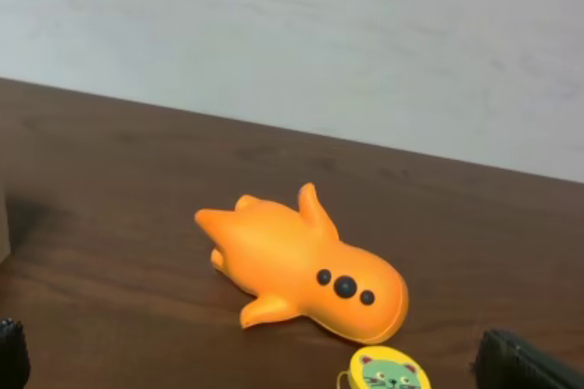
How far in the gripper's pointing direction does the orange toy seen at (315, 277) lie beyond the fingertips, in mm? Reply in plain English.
The approach-axis offset between the TCP and the orange toy seen at (315, 277) is 180 mm.
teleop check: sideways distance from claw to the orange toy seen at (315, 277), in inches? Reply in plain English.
Measured left/right from the fingertips, the orange toy seen at (315, 277) sits 1.7 in right.
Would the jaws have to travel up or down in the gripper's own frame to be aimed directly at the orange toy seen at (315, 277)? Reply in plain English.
To aim directly at the orange toy seen at (315, 277), the end effector must shift, in its own frame, down.
